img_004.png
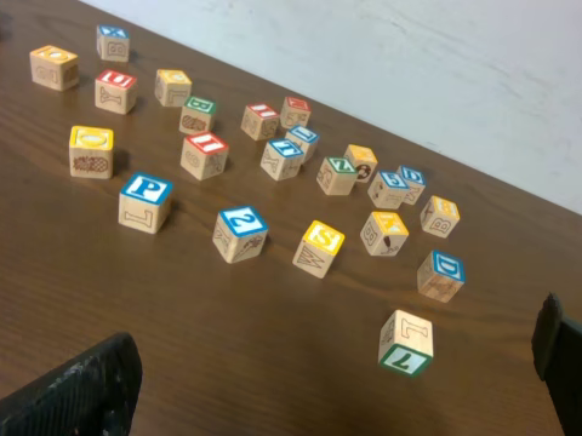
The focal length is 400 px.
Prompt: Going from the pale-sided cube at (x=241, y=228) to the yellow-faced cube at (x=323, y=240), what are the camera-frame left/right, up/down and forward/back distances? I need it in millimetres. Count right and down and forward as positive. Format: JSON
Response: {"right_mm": 61, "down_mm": 10, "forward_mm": 21}

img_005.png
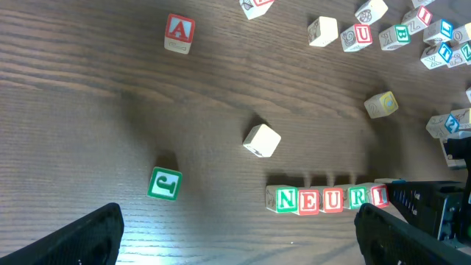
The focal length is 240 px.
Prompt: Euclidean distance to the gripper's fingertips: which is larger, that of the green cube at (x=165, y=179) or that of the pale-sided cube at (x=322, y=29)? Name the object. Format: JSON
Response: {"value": "pale-sided cube"}

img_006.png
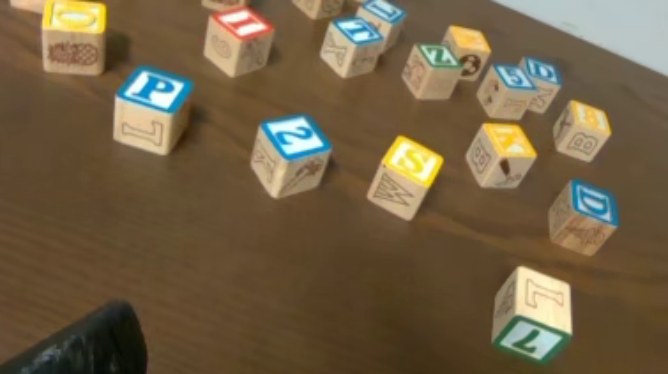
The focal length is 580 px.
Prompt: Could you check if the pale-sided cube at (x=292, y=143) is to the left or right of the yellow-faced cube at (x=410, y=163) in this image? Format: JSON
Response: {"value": "left"}

